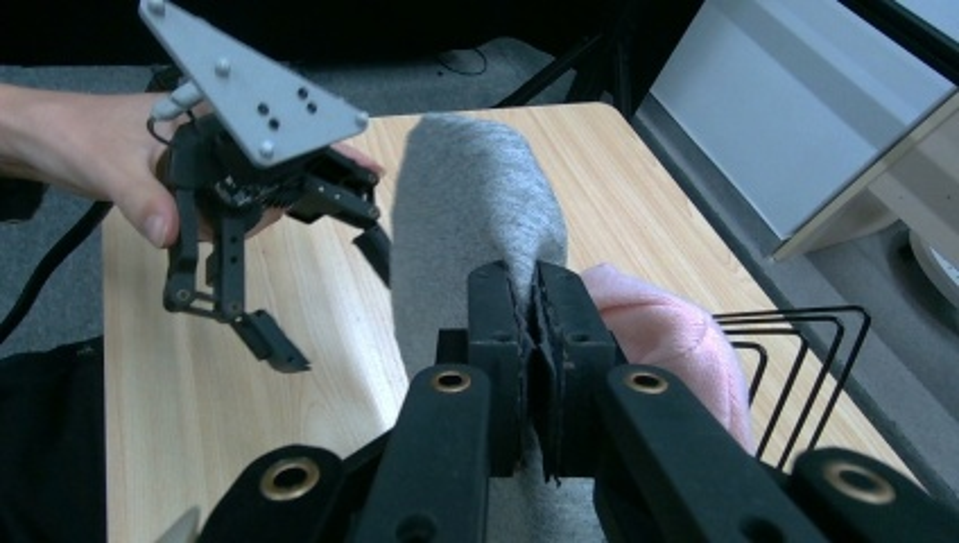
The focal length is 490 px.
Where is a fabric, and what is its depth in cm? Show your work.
Position in the image: (670, 335)
Opposite edges: (584, 272), (747, 397)
Size in pixels = √((747 - 584)² + (397 - 272)²) = 205 px
True size ≈ 9.6 cm
Distance from the camera = focal length × true size / size in pixels = 490 × 9.6 / 205 = 22.9 cm
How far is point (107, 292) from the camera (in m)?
0.365
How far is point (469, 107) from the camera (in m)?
1.614
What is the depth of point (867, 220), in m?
1.514
